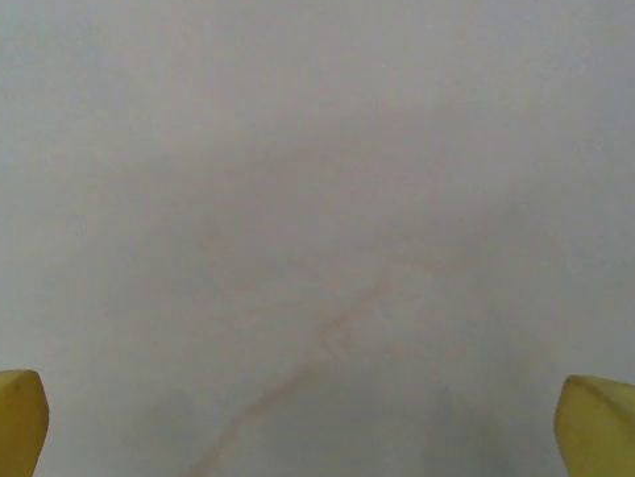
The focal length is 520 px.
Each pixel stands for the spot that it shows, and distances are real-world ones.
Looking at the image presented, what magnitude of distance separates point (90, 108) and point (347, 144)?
0.280 ft

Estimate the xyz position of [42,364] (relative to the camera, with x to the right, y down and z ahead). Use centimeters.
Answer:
(-7.6, 3.5, 14.1)

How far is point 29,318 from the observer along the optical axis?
0.145 m

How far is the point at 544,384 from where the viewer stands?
0.142 meters

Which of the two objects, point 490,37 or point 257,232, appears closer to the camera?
point 257,232

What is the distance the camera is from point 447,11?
0.178 metres

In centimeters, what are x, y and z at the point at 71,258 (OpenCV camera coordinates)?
(-7.3, 0.6, 15.0)

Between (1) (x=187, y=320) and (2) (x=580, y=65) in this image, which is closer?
(1) (x=187, y=320)

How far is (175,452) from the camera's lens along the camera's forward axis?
135mm

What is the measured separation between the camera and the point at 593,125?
16.5 cm

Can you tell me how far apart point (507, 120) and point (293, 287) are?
87mm

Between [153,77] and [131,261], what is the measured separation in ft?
0.210

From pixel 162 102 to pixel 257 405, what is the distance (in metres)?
0.100

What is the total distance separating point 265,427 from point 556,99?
135 millimetres

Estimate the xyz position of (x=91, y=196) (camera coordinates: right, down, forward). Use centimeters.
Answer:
(-7.0, -1.3, 15.6)

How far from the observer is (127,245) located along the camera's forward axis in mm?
152

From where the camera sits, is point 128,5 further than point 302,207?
Yes

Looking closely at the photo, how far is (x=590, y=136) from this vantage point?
0.164 m

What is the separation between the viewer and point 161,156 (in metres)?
0.161

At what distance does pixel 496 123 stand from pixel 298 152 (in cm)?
6.4

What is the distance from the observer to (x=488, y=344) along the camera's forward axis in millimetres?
144
